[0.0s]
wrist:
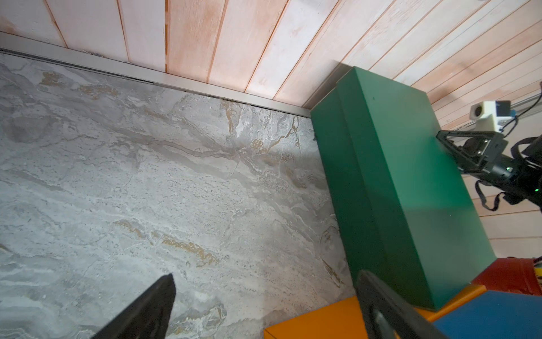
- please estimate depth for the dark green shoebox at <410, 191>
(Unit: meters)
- 0.273 metres
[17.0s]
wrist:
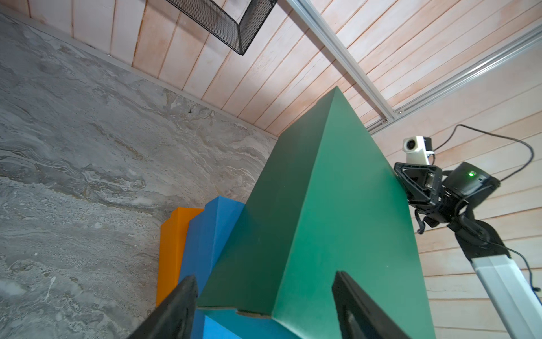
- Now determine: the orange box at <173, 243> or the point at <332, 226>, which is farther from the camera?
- the orange box at <173, 243>
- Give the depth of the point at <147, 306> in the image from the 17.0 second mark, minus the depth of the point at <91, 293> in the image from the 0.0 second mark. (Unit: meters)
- 0.158 metres
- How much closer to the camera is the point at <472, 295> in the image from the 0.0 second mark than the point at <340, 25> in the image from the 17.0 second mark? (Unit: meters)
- 0.264 metres
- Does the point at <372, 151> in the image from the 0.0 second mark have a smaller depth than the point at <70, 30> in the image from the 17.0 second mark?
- yes
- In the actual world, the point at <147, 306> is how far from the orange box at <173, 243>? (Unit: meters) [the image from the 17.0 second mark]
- 0.133 metres
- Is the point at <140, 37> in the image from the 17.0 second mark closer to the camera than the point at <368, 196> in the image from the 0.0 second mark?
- no
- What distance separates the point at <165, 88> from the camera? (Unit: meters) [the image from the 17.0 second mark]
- 0.545 metres
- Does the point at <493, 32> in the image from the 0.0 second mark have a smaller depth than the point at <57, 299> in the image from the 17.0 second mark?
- no
